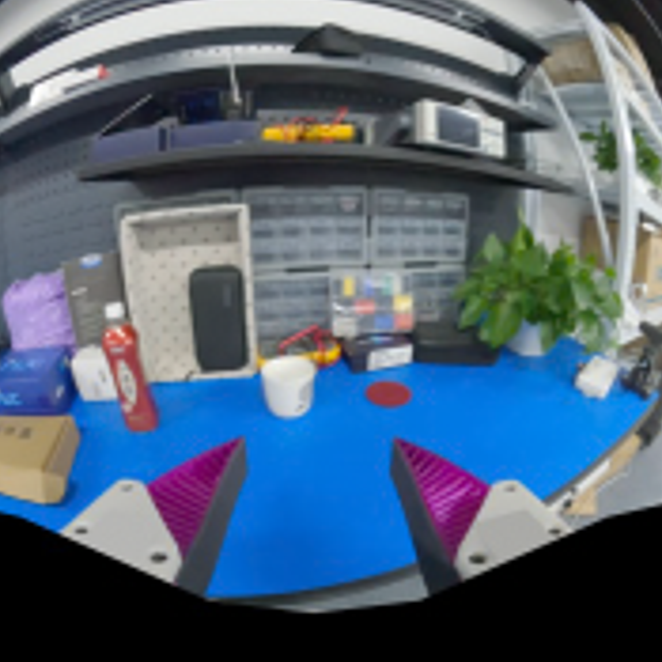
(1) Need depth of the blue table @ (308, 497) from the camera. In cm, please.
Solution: Approx. 39.8 cm.
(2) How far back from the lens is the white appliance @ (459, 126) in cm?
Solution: Approx. 51.4 cm.
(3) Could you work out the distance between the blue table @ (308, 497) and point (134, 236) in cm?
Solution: Approx. 57.0 cm.
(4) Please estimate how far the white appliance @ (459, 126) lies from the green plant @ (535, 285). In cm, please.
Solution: Approx. 39.1 cm.
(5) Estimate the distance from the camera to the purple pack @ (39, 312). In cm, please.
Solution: Approx. 52.9 cm.
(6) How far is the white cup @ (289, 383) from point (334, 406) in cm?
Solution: Approx. 11.9 cm.
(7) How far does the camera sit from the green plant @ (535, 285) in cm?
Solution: Approx. 65.5 cm.
